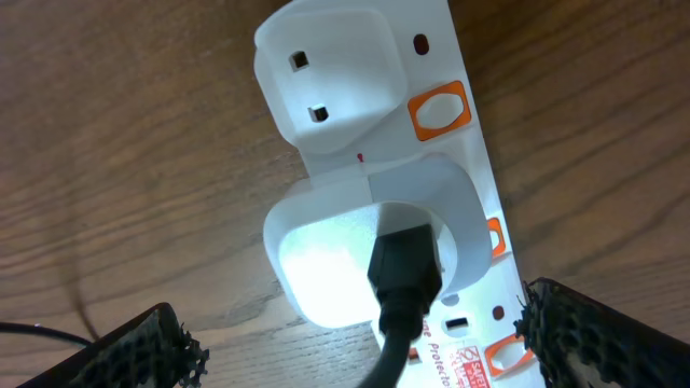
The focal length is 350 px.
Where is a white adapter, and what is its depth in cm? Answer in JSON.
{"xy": [360, 66], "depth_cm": 11.7}
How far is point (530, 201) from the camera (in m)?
0.16
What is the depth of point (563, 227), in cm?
16.1
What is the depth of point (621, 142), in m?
0.15
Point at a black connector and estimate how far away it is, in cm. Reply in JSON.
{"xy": [403, 274], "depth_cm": 7.7}
